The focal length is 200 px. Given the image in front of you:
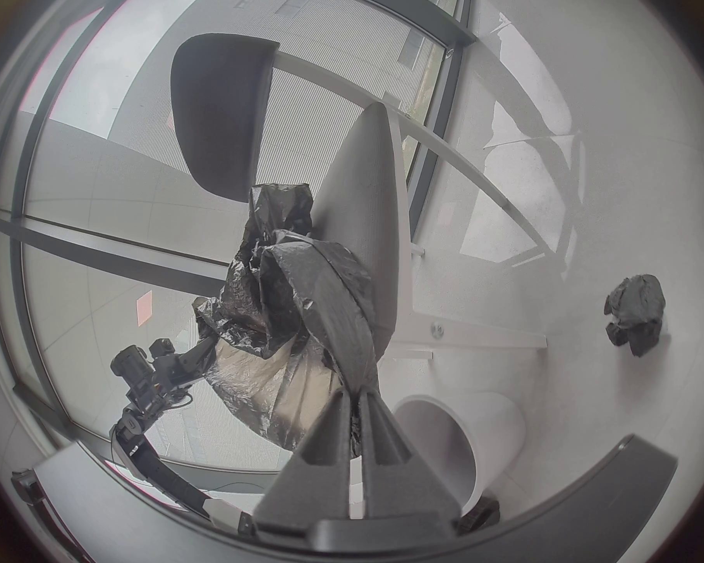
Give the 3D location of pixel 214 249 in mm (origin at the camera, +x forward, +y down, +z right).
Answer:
(633, -118, -496)

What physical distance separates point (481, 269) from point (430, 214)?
0.313 m

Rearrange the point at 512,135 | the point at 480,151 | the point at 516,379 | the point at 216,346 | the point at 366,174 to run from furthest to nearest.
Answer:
the point at 480,151
the point at 512,135
the point at 516,379
the point at 216,346
the point at 366,174

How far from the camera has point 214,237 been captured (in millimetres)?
626

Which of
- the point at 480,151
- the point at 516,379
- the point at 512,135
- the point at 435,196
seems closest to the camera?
the point at 516,379

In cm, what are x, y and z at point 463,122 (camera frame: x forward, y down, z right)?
(58.6, -61.2, 42.8)

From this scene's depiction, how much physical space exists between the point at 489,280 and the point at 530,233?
6.07 inches

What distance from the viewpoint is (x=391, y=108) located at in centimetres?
24.9

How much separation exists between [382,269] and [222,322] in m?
0.220

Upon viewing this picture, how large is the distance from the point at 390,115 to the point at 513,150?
46.3 centimetres

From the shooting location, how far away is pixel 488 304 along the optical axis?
1.450 feet

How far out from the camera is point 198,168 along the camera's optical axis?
1.209 feet

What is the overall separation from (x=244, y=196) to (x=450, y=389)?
0.751 meters

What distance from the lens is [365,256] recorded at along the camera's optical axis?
0.481 feet

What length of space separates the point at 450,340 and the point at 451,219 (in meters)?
0.567

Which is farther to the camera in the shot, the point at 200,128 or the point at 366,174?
the point at 200,128

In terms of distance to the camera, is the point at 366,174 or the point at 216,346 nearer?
the point at 366,174

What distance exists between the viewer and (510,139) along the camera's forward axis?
41.5cm

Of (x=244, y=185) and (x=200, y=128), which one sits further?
(x=244, y=185)

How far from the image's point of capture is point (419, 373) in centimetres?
59.6

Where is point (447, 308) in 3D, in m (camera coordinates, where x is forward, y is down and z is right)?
(0.560, 0.079, 0.283)

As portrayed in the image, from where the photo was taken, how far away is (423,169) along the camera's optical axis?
0.709 m

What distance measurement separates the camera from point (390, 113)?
0.235 meters
